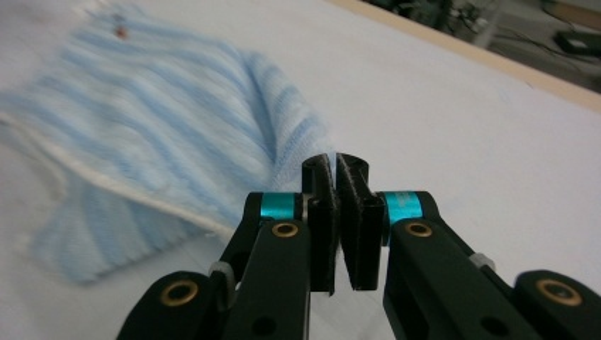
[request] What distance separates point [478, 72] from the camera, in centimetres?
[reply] Looking through the camera, point [478, 72] is about 29.3 cm away.
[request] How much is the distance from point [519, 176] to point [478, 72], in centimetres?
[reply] As the crow flies, point [519, 176] to point [478, 72] is 12.7 cm.
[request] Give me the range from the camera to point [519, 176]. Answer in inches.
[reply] The distance between the lens and point [519, 176] is 8.4 in.
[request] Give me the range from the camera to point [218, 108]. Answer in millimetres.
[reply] The depth of point [218, 108] is 235 mm.
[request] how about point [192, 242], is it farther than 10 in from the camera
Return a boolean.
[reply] false
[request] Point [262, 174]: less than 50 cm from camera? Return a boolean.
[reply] true
